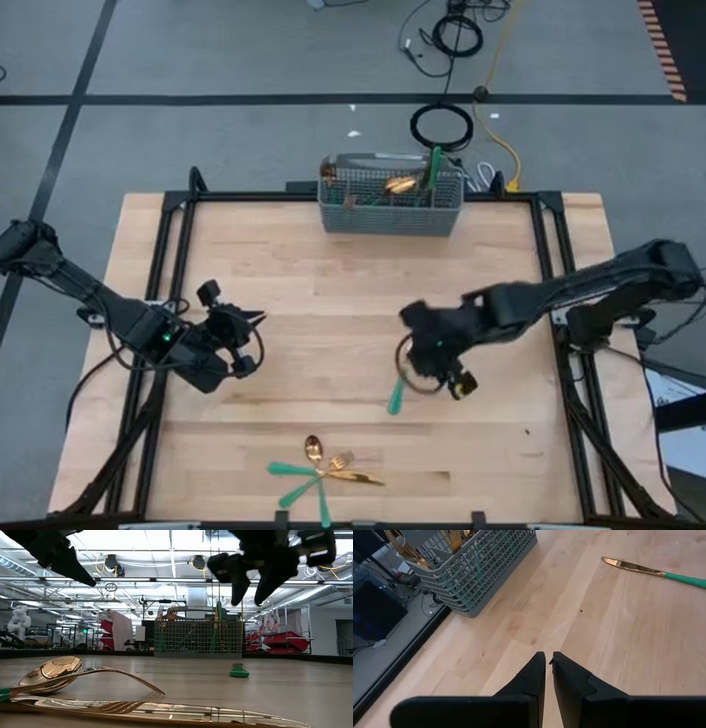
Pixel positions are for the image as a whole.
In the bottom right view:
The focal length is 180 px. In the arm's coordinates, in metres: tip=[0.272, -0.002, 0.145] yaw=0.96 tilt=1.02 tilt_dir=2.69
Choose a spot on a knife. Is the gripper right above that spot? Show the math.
Knife: pixel (651, 571)
Where the gripper would land: (570, 717)
Error right in the image ≈ 0.182 m
Error up in the image ≈ 0.234 m
Image right, in the arm's axes = (cos(yaw), sin(yaw)) = (cos(0.96), sin(0.96)) = (0.574, 0.819)
Image up, in the arm's axes = (-sin(yaw), cos(yaw)) = (-0.819, 0.574)
Move = error right * image right + error up * image up = 0.182 * (0.574, 0.819) + 0.234 * (-0.819, 0.574) = (-0.087, 0.283) m
New position = tip + move = (0.272, -0.002) + (-0.087, 0.283) = (0.185, 0.281) m
Distance to move = sqrt((-0.087)^2 + 0.283^2) = 0.296 m
Lined up (within 0.02 m)? 0.296 >= 0.02, so no
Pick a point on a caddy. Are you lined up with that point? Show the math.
Caddy: pixel (480, 568)
Where the gripper would land: (570, 717)
Error right in the image ≈ -0.144 m
Error up in the image ≈ 0.286 m
Image right, in the arm's axes = (cos(yaw), sin(yaw)) = (cos(0.96), sin(0.96)) = (0.574, 0.819)
Image up, in the arm's axes = (-sin(yaw), cos(yaw)) = (-0.819, 0.574)
Move = error right * image right + error up * image up = -0.144 * (0.574, 0.819) + 0.286 * (-0.819, 0.574) = (-0.317, 0.046) m
New position = tip + move = (0.272, -0.002) + (-0.317, 0.046) = (-0.045, 0.044) m
Distance to move = sqrt((-0.317)^2 + 0.046^2) = 0.320 m
Lined up (within 0.02 m)? 0.320 >= 0.02, so no
